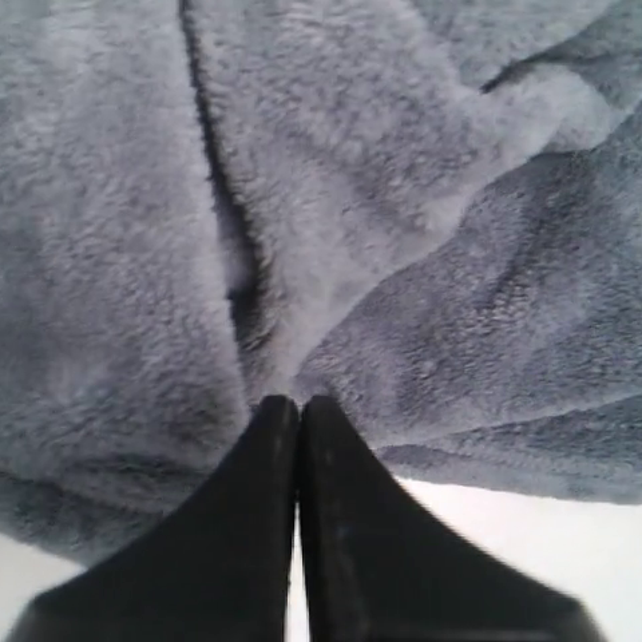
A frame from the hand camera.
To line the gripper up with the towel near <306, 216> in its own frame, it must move 37 millimeters up.
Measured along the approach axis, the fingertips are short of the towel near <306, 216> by 49 millimeters.
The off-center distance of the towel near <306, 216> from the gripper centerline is 3 millimeters to the right.
